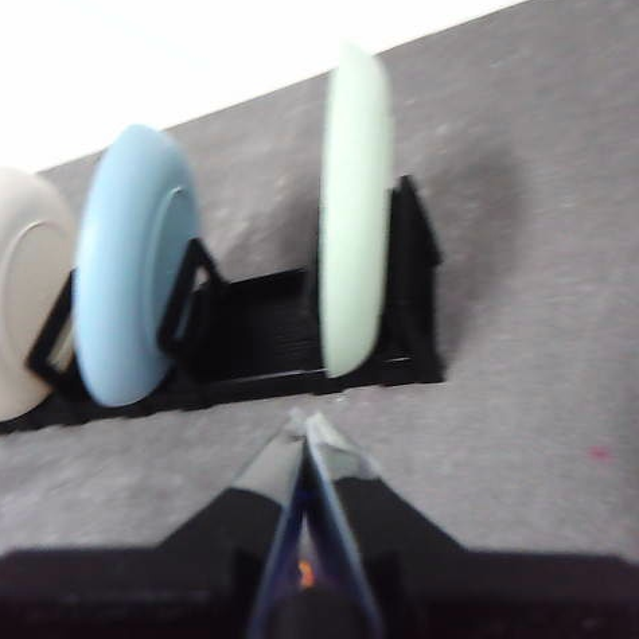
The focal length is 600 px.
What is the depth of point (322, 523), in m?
0.10
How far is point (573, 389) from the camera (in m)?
0.35
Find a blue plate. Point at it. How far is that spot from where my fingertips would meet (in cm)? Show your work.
Where the fingertips would meet: pixel (306, 431), depth ≈ 13.4 cm
Blue plate: pixel (139, 225), depth ≈ 35.2 cm
Forward = object depth − fingertip depth = 35.2 − 13.4 = 21.8 cm
Right of the fingertips ≈ -9.7 cm
Down from the fingertips ≈ -7.8 cm
Straight-line distance = √(forward² + right² + down²) = √(21.8² + (-9.7)² + (-7.8)²) = 25.1 cm
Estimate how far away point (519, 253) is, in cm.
42.7
